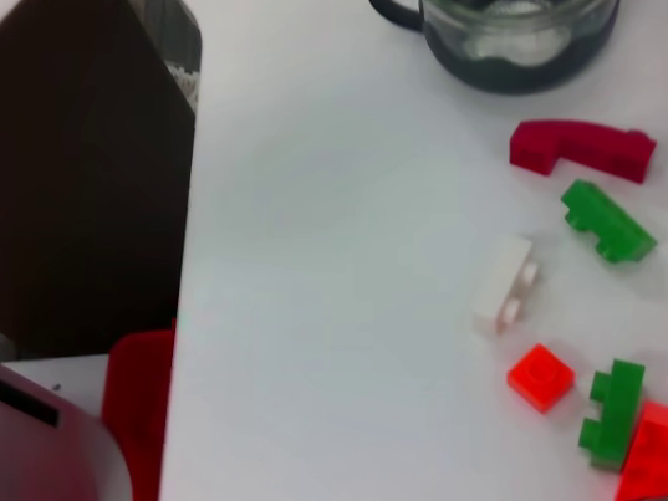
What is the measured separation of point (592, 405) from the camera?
0.807 ft

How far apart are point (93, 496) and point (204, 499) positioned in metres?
0.483

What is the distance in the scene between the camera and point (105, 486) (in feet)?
2.284

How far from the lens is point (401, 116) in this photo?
0.314m

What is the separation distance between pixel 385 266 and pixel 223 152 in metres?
0.093

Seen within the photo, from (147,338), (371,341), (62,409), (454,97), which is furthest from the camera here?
(147,338)

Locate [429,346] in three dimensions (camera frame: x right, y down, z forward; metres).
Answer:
(0.034, 0.034, 0.267)

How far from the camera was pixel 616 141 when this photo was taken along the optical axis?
271 mm

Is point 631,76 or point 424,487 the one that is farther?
point 631,76

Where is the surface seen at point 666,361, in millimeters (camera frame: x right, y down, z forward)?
(108, 36, 247)

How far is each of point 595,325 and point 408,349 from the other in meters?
0.064

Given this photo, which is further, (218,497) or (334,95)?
(334,95)

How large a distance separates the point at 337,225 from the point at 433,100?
68 mm

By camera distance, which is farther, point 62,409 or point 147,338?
point 147,338

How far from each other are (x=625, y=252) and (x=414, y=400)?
0.284ft

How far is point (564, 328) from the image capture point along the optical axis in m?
0.259

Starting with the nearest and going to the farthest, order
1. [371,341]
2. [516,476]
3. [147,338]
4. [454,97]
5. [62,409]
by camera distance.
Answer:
1. [516,476]
2. [371,341]
3. [454,97]
4. [62,409]
5. [147,338]

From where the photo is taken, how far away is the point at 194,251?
0.308m

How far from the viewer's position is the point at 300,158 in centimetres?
31.6

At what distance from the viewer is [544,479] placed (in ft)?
0.784

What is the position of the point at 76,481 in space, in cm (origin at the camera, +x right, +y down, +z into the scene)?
(-22.8, 20.5, 66.9)

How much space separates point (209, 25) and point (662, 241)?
0.225m

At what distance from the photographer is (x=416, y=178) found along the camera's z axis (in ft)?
0.981
